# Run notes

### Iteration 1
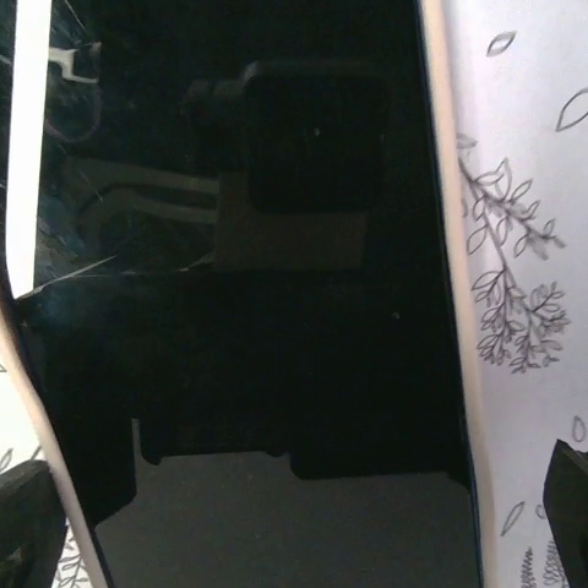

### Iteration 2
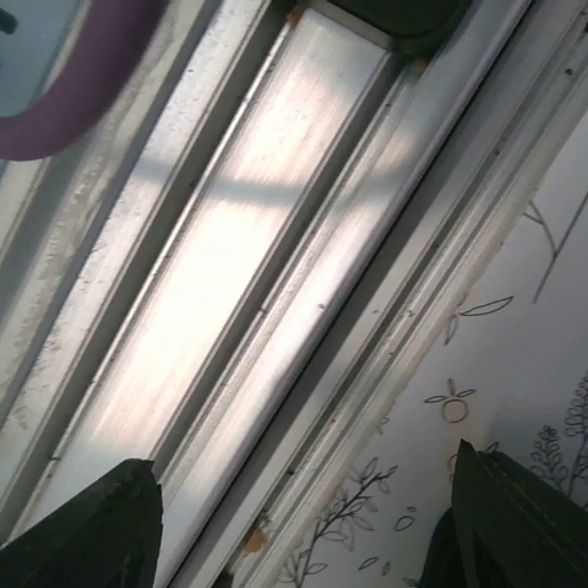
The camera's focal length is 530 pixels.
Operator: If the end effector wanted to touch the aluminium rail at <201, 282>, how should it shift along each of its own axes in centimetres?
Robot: left: 2.9; up: 2.0; forward: 4.6
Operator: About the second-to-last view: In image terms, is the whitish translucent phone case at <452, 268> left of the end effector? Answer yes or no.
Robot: no
